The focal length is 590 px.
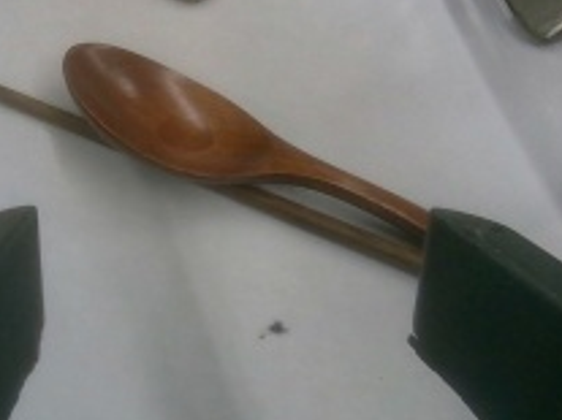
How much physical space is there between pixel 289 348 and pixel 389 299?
36 mm

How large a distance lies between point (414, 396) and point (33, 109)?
14.3 centimetres

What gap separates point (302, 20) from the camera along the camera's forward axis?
21.1cm

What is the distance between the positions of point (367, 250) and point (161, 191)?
66 millimetres

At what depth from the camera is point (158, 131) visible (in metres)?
0.162

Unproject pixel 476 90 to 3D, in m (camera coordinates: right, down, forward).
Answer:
(0.068, -0.043, 0.224)

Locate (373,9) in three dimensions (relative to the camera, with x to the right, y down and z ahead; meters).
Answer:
(0.032, -0.073, 0.222)

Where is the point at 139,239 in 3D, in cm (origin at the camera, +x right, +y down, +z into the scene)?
(-4.2, 0.9, 17.1)

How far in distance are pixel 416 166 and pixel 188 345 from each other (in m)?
0.097

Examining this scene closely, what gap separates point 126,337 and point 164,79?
0.075 m

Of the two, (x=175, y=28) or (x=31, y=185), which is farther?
(x=175, y=28)

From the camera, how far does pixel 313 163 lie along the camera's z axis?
182mm

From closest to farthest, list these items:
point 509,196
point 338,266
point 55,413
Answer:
point 55,413
point 338,266
point 509,196

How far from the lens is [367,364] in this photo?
182 millimetres

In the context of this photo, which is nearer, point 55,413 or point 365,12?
point 55,413

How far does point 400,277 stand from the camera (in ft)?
0.635

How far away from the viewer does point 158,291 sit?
6.63 inches

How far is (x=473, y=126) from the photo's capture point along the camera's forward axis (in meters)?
0.219

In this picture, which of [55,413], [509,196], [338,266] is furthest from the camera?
[509,196]

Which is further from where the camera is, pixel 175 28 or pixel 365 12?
pixel 365 12

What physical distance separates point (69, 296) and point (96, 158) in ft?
0.141

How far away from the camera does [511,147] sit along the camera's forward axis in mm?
221

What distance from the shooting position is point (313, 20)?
0.213 metres
